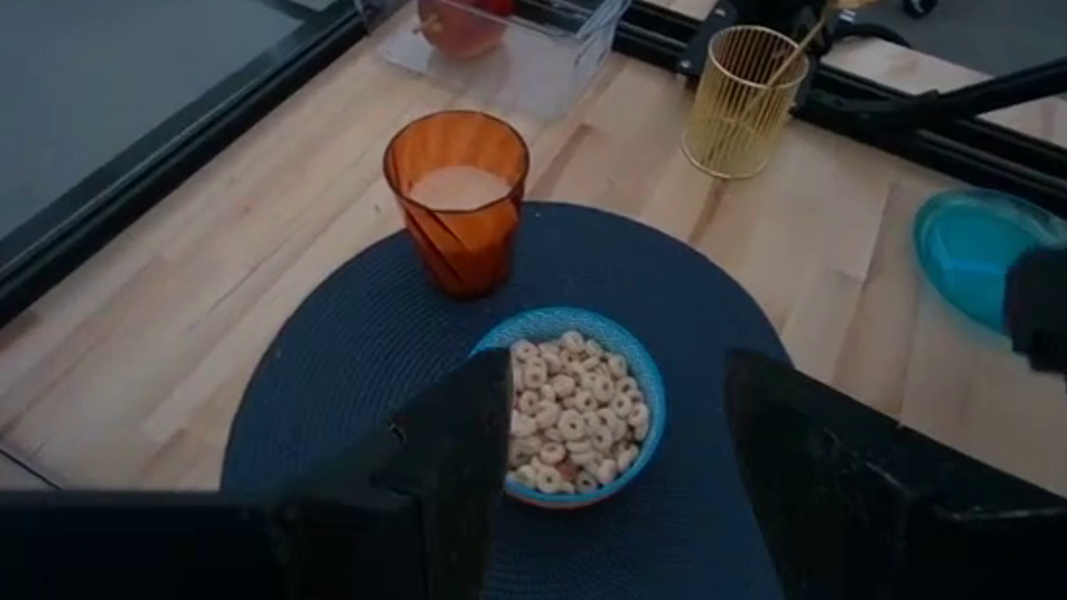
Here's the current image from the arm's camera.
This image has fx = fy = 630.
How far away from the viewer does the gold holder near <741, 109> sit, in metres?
About 0.510 m.
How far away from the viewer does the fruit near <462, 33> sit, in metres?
About 0.540 m.
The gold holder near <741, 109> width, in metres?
About 0.078 m.
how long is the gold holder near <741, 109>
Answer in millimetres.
About 128 mm.
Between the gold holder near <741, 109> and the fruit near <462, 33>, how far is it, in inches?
About 9.7 in.
